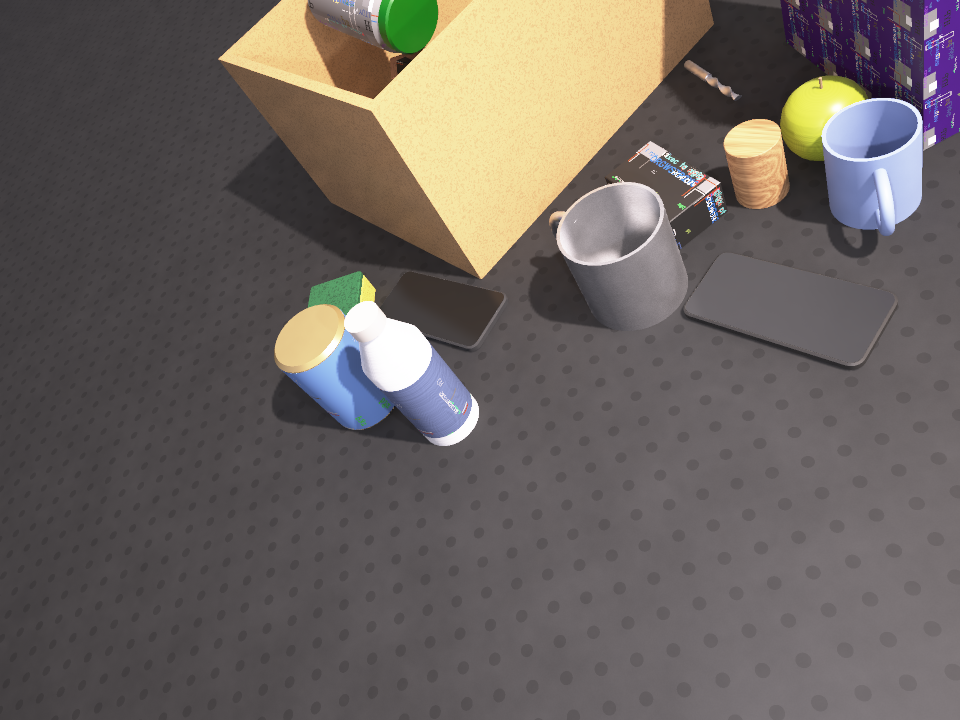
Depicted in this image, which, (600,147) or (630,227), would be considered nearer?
(630,227)

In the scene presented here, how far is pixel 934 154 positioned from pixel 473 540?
499mm

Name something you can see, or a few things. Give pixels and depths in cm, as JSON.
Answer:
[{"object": "phone", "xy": [445, 309], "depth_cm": 78.0}, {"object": "mug", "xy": [612, 235], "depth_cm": 70.4}]

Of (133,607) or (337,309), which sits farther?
(133,607)

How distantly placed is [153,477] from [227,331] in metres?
0.192

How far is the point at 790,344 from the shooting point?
59.7 cm

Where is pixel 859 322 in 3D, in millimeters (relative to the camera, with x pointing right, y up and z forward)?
(285, 28, 584)

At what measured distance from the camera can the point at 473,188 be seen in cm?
73.9

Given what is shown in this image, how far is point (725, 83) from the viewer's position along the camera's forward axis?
0.808m

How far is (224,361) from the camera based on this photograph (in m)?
0.899

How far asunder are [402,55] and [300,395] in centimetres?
38.0

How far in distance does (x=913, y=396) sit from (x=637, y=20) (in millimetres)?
468

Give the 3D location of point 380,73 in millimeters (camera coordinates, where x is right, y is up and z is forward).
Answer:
(-122, 351, 952)

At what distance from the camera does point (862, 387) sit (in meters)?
0.563

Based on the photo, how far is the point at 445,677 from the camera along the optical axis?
1.876ft

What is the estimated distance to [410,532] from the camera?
65.7 cm

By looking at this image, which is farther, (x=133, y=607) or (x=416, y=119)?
(x=133, y=607)

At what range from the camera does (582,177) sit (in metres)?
0.818
